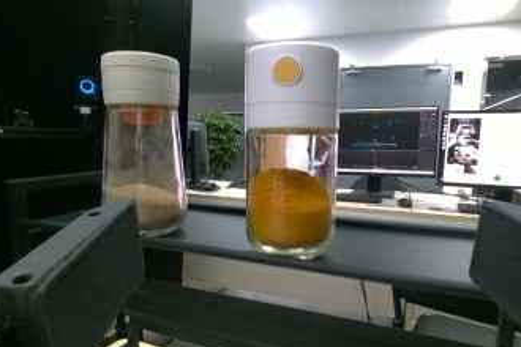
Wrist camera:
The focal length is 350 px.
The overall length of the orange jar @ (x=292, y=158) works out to 12.5 centimetres.
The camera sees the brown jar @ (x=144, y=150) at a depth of 25.6 centimetres.
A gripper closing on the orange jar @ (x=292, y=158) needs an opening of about 5.7 centimetres.
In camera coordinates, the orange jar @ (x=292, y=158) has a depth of 20.4 centimetres.
